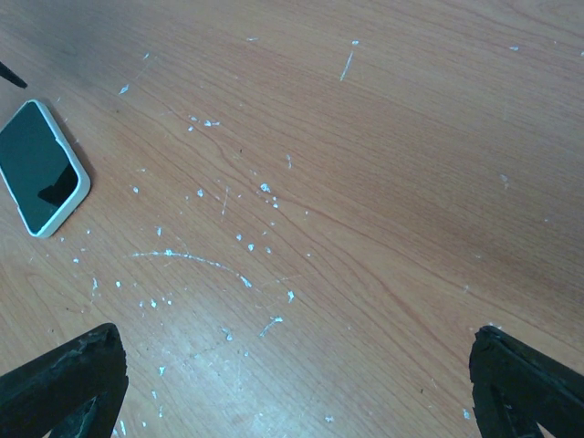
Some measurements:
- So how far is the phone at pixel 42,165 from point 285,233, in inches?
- 10.3 inches
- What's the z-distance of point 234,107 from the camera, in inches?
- 11.3 inches
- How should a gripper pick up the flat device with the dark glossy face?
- Gently, by its opposite side edges.
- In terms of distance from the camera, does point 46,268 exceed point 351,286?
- yes
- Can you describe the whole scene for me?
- A brown wood-grain surface fills most of the view, marked with many small pale specks and scratches. A flat, rounded device with a dark face and a light rim lies at the left, with a thin dark tip poking in above it. Two dark gripper fingers reach in from the lower corners.
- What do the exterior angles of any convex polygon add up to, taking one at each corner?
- They always add up to 360 degrees.
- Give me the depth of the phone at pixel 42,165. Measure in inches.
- 13.5 inches
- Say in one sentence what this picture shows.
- It shows a phone-like device lying on a scratched, speckled wooden surface, seen from just behind a pair of dark gripper fingers.
